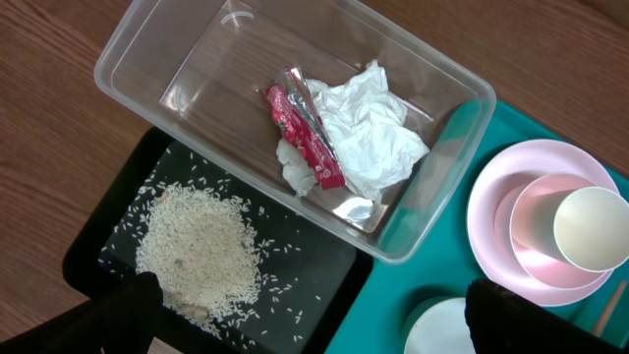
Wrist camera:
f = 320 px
Q: am I lined up on the red wrapper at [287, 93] to within 0.01 m
A. Yes
B. No
A: B
Q: Must the jaws be moved left so they line up with the black tray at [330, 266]?
A. No
B. Yes
A: A
Q: Relative to my gripper, is the white cup on the left or the right?
A. right
B. left
A: A
Q: how much further does the gripper need to advance to be level with the red wrapper
A. 0.256 m
B. 1.005 m
C. 0.507 m
A: A
Q: If we only count the gripper's forward direction, how far is the black tray from the fingertips?
A. 0.212 m
B. 0.137 m
A: A
